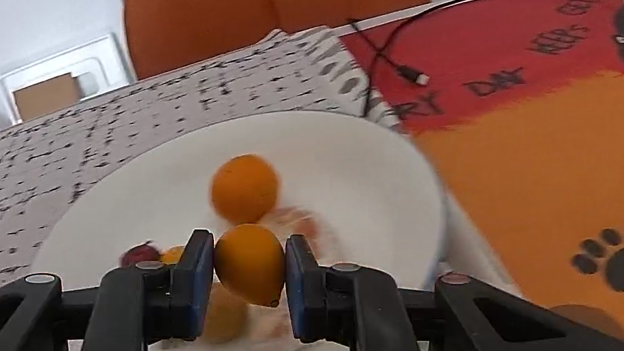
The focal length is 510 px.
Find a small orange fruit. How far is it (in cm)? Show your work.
Location: (249, 264)
Edge pixels: (249, 224), (249, 304)
Span in pixels = 304 - 224 = 80 px
Physical span ≈ 2.0 cm
Distance = focal length * physical span / span in pixels = 510 * 2.0 / 80 = 12.8 cm
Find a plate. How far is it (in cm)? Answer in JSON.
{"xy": [375, 149], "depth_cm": 25.8}
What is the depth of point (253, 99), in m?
0.425
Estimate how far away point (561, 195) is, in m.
0.237
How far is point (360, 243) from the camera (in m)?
0.234
